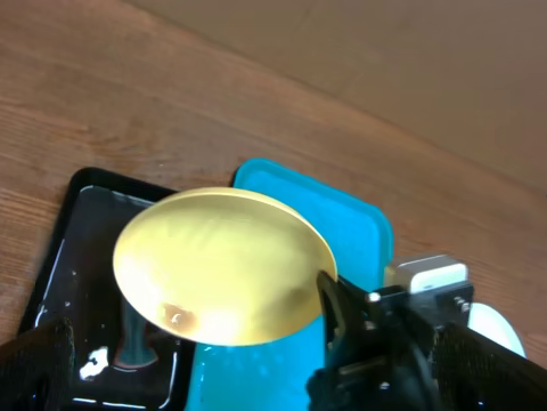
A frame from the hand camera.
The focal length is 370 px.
[request] Work out how far the turquoise tray near [359, 223] is from the camera's viewpoint. Use centimetres.
[reply] About 66.2 centimeters.
[request] The plate near [220, 257] closer than the spot at [540, 26]? Answer yes or no.
[reply] Yes.
[request] The black tray near [76, 217] is how far from the plate near [220, 257] (centimetres)?
[reply] About 25.0 centimeters.
[request] Of the black tray near [76, 217] and the spot at [307, 64], which one is farther from the camera?
[reply] The spot at [307, 64].
[request] What distance separates the spot at [165, 150] from the camera (centimetres)?
[reply] About 54.2 centimeters.
[request] Of the two, the spot at [35, 233] and the spot at [65, 98], which one is farther back?
[reply] The spot at [65, 98].
[request] Could you tell me how far apart the spot at [217, 368] and the turquoise tray near [359, 223] really are (centimetres)?
[reply] About 34.5 centimeters.
